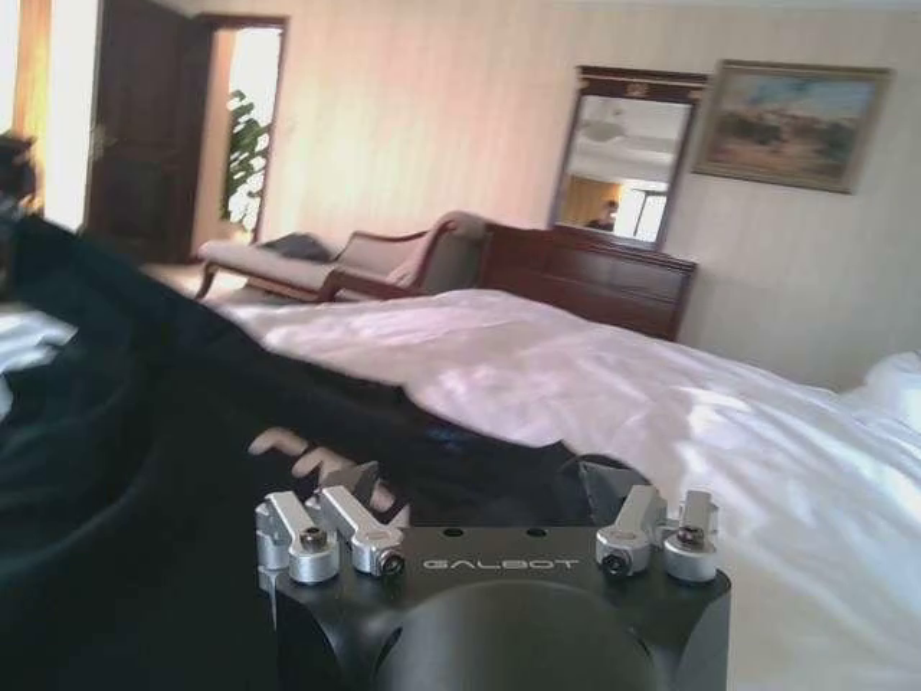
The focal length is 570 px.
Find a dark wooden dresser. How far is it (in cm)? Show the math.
Position in the image: (602, 281)
Edge pixels: (486, 245), (686, 302)
Size in the image = √((686 − 486)² + (302 − 245)²) = 208 px
True size ≈ 112.7 cm
Distance = focal length × true size / size in the image = 570 × 112.7 / 208 = 308.8 cm
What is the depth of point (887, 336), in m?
2.913
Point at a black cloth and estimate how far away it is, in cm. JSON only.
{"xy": [133, 482], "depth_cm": 31.0}
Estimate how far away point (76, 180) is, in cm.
407.3
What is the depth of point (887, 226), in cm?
286.6
